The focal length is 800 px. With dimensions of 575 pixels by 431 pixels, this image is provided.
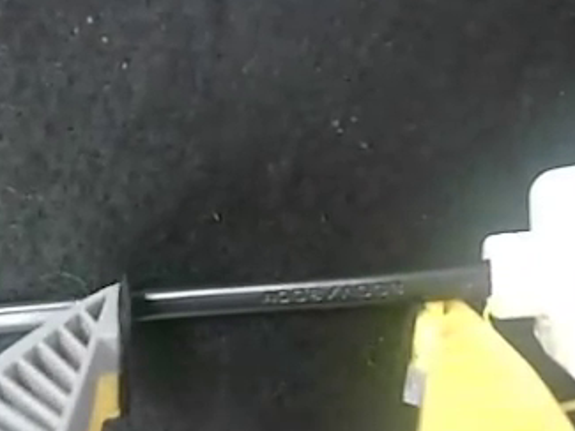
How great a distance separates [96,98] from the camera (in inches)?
4.57

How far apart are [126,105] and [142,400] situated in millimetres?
46

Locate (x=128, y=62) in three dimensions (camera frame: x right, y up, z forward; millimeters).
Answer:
(-23, 22, 115)

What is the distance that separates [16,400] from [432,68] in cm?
7.2

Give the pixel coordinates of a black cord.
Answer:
[283, 295]

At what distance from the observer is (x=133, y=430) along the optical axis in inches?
4.93

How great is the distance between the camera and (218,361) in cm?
12.4

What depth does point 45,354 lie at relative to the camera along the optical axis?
98mm

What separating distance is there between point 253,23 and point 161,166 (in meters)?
0.03

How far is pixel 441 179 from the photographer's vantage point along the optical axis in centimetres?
12.0

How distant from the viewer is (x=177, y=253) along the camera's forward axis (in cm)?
12.0

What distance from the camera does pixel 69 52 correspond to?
115 mm

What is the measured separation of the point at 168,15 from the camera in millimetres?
114

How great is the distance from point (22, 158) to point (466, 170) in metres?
0.07

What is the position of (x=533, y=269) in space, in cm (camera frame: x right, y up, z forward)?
(3.4, -0.7, 11.5)
